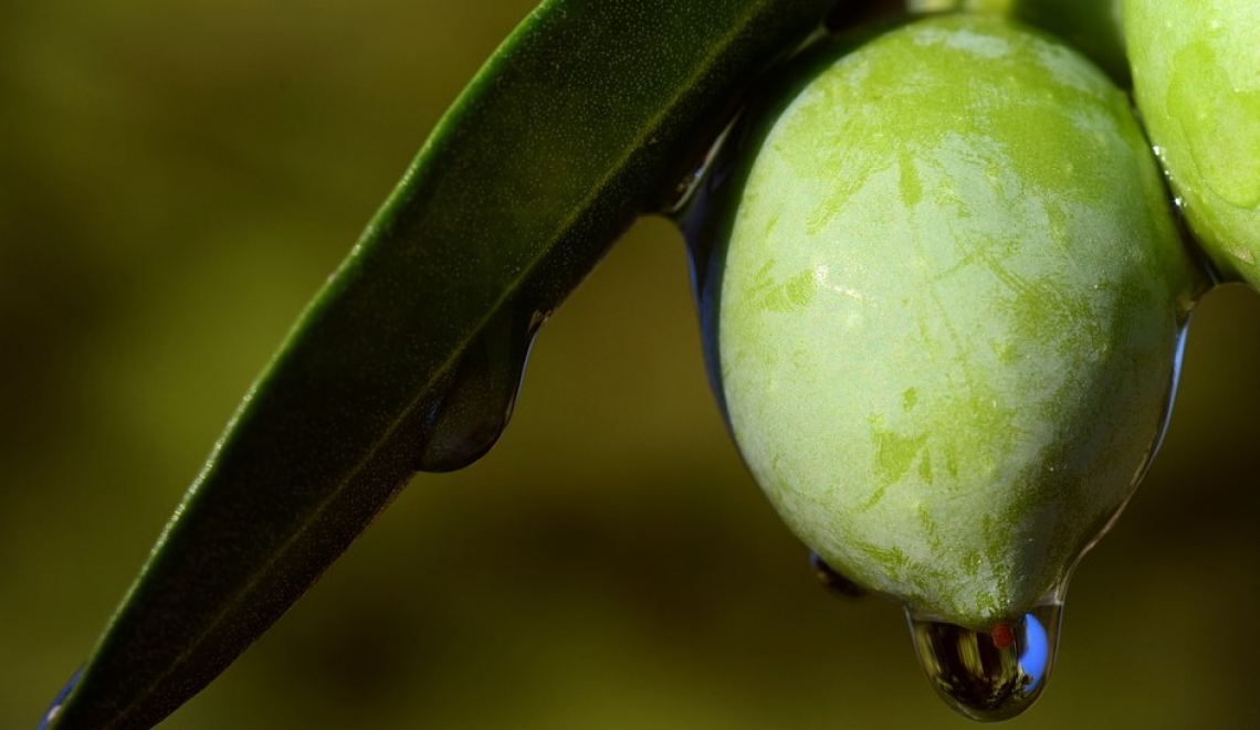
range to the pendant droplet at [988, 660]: 3 inches.
